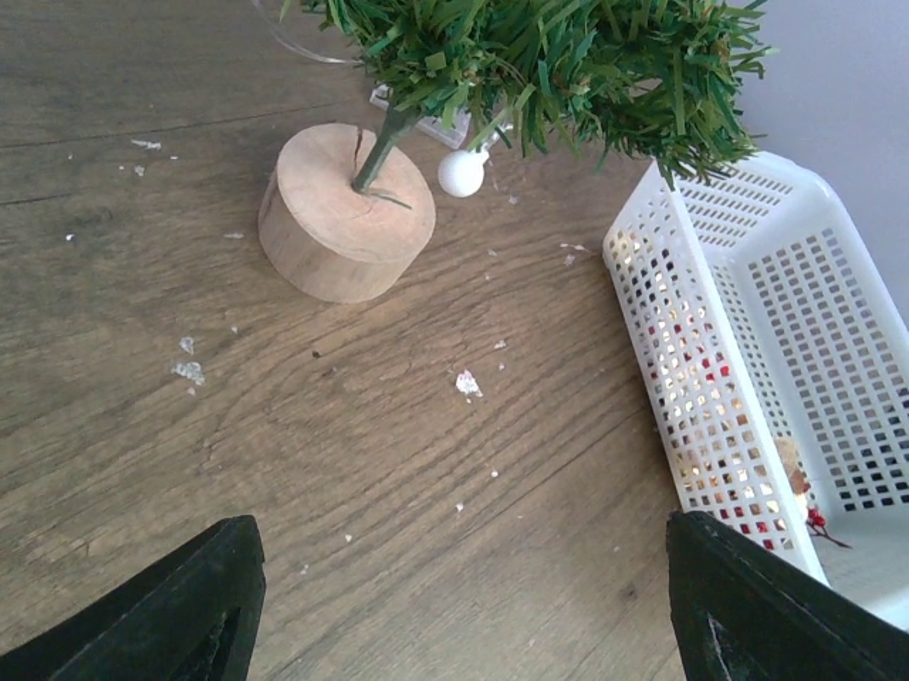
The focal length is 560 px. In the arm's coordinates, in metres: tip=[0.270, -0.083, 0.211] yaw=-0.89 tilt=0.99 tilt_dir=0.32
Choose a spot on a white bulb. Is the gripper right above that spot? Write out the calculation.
White bulb: at (462, 170)
Where the gripper would land: (257, 597)
Offset right in the picture: about 0.018 m
Offset up in the picture: about 0.123 m
Picture right, in the arm's axes = (cos(yaw), sin(yaw)) = (cos(-0.89), sin(-0.89)) = (0.629, -0.777)
Picture up, in the arm's axes = (-sin(yaw), cos(yaw)) = (0.777, 0.629)
Move = offset right * picture right + offset up * picture up = 0.018 * (0.629, -0.777) + 0.123 * (0.777, 0.629) = (0.107, 0.063) m
Target = tip + move = (0.270, -0.083) + (0.107, 0.063) = (0.377, -0.020) m
Length of the move = sqrt(0.107^2 + 0.063^2) = 0.124 m
Lined up (within 0.02 m)? 0.124 >= 0.02, so no
